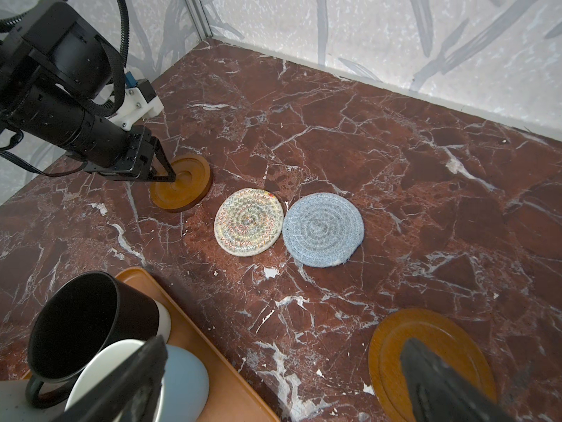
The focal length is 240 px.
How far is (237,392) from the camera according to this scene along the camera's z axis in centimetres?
25.6

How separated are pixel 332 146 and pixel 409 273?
213mm

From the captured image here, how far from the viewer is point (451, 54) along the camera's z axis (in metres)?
0.375

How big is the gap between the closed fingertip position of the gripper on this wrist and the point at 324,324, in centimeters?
20.0

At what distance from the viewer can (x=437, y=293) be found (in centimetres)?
26.9

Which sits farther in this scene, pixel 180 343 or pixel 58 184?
pixel 58 184

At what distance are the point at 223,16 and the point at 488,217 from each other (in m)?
0.710

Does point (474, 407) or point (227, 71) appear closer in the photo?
point (474, 407)

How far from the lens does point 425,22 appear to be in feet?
1.210

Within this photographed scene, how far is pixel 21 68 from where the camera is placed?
215 millimetres

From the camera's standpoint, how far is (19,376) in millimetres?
312

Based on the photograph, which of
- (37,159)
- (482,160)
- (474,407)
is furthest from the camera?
(37,159)

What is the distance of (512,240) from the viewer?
0.280m

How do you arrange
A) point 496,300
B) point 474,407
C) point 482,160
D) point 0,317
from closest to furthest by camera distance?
point 474,407, point 496,300, point 482,160, point 0,317

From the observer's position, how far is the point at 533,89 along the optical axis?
0.343 metres

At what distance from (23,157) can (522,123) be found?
37.14 inches

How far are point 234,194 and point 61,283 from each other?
0.297m

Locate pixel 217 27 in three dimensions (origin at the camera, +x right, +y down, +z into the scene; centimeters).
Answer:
(-17.8, -47.9, 66.7)

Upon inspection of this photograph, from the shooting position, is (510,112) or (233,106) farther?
(233,106)

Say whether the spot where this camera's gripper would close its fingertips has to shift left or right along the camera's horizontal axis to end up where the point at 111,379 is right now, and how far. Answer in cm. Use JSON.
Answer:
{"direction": "left", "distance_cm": 4.9}

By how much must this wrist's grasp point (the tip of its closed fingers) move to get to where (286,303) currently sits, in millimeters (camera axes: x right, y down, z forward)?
(8, 55, 199)

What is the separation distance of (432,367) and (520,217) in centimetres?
32.7

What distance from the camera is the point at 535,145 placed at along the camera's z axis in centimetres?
33.1

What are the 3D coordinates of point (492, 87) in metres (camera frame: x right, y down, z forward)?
(0.326, -0.178, 0.370)

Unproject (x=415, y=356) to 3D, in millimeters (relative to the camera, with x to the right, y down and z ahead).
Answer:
(48, 48, 84)

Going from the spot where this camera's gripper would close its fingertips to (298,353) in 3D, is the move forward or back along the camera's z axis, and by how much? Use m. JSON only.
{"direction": "forward", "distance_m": 0.171}

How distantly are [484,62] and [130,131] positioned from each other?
0.523 metres
